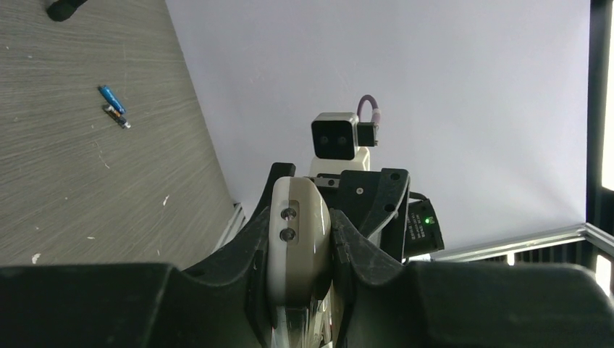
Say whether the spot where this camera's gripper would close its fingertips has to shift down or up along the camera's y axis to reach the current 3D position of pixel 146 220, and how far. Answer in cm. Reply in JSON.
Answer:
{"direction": "down", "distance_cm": 4.7}

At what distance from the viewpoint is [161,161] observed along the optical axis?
52.6 centimetres

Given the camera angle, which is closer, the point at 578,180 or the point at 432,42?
the point at 432,42

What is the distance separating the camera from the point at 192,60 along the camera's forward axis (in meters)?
0.731

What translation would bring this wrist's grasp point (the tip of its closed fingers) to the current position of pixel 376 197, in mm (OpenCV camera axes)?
(57, -1, 96)

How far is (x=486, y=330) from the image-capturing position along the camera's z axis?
0.030 metres

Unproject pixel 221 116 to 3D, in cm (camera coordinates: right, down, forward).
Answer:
(-21.2, -14.5, 77.5)

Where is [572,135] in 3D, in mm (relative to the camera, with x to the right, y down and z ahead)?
(683, -100, 797)

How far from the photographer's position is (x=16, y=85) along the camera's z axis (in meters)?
0.299

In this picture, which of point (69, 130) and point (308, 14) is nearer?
point (69, 130)

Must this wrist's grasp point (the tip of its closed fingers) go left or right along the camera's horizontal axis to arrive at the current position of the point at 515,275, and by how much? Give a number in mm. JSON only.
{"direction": "right", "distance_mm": 26}

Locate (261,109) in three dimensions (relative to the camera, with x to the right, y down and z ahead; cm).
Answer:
(-11.2, -16.2, 77.3)

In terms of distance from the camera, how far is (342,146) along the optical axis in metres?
0.300

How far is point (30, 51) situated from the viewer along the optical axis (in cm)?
32.2

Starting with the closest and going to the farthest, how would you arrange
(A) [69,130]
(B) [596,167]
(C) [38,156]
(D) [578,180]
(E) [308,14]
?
(C) [38,156]
(A) [69,130]
(E) [308,14]
(D) [578,180]
(B) [596,167]

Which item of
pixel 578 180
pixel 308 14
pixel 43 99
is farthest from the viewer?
pixel 578 180

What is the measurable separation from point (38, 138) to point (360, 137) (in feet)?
1.050

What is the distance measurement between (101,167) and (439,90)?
2.365 ft

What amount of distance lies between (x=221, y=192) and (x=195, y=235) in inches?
7.83

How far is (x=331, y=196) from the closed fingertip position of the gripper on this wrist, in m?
0.146

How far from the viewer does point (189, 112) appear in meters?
0.680

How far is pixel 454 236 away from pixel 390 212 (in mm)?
761

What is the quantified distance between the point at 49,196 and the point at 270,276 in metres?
0.323

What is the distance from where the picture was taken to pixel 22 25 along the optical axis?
32.0cm

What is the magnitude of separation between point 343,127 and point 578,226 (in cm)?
95.3

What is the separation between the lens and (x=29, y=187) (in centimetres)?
28.9
